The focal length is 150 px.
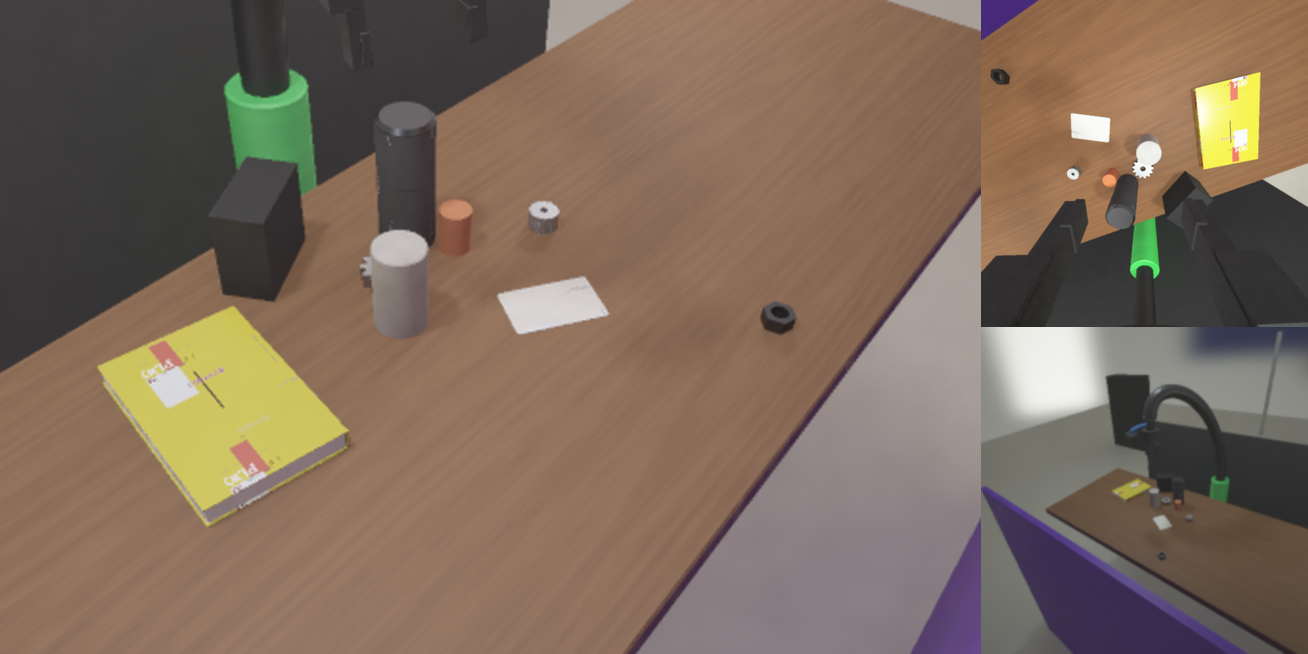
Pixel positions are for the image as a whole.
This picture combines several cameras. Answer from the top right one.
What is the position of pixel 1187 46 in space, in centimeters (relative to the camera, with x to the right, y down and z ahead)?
(8.1, -22.0, 29.1)

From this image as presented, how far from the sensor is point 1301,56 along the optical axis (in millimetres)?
297

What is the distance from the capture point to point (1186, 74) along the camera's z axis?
1.004ft

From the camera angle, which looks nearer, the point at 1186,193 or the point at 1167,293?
the point at 1186,193

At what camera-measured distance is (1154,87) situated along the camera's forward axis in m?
0.31

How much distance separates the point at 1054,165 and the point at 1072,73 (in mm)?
213

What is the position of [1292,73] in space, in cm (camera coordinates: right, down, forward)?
(28.6, -17.6, 30.6)

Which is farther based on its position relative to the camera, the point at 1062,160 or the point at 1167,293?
the point at 1167,293

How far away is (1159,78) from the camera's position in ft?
1.01

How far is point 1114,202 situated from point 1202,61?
1.026 feet

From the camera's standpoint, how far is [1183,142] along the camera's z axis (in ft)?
1.16

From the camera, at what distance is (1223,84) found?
295mm

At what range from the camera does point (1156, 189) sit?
39.5cm

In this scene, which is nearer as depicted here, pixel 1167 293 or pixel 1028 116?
pixel 1028 116

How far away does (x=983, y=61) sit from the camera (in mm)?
298

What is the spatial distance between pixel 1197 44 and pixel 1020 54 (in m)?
0.34

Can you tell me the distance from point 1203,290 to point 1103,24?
0.75 meters
